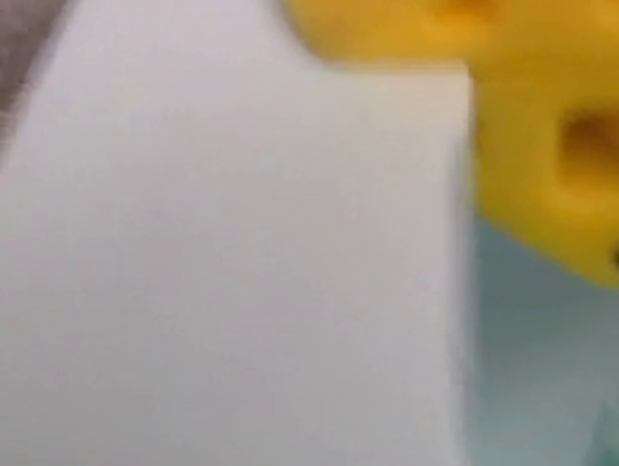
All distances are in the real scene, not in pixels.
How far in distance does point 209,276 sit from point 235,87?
0.02 m

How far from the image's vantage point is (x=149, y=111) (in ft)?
0.26

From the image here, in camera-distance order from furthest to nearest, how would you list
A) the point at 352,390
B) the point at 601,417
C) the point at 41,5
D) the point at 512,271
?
the point at 41,5 > the point at 512,271 > the point at 601,417 > the point at 352,390

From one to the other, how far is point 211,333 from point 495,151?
4.0 centimetres

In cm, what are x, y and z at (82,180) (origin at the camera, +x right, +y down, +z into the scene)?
(-1.8, -0.4, 7.2)

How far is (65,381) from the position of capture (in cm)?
5.6

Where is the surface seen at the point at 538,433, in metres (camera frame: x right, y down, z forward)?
(0.042, 0.037, 0.176)

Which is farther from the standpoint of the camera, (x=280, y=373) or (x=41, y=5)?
(x=41, y=5)

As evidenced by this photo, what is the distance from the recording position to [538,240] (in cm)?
9.3

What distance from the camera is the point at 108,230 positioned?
0.07m

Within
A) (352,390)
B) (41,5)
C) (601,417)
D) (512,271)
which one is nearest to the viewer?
(352,390)

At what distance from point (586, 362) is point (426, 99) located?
12.4cm

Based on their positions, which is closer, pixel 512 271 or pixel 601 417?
pixel 601 417

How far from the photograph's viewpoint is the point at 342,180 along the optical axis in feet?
0.23

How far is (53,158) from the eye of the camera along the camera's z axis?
0.07 metres

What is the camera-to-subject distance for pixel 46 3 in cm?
28.4

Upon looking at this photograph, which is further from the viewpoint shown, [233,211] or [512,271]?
[512,271]

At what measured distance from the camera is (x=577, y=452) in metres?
0.17

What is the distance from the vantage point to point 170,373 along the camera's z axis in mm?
55

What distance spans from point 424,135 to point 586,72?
0.02m

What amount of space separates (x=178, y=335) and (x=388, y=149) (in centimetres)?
2.4

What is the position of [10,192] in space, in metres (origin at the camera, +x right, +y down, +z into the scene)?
(-0.023, -0.003, 0.071)
